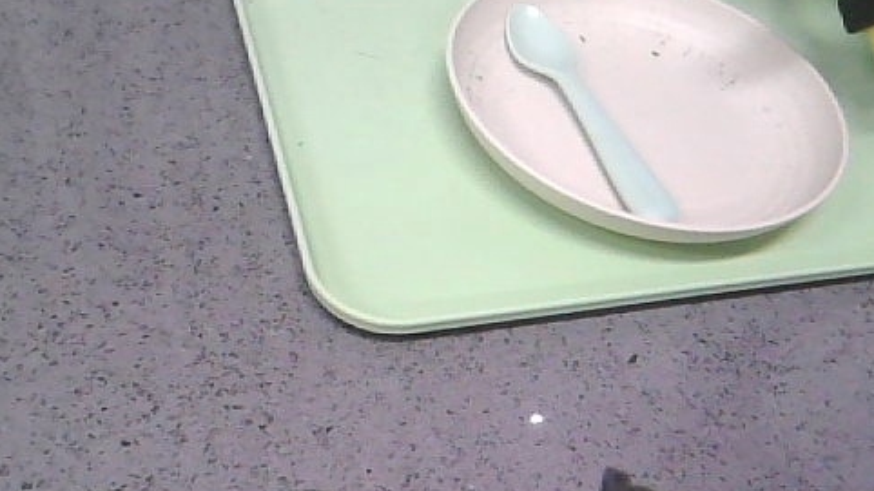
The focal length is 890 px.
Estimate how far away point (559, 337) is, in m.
0.362
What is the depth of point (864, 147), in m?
0.475
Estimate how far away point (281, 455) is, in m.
0.306
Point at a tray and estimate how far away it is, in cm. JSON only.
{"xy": [417, 236], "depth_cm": 37.9}
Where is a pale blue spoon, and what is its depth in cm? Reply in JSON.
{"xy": [539, 46], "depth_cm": 45.9}
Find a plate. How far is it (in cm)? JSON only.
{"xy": [737, 122], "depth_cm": 46.4}
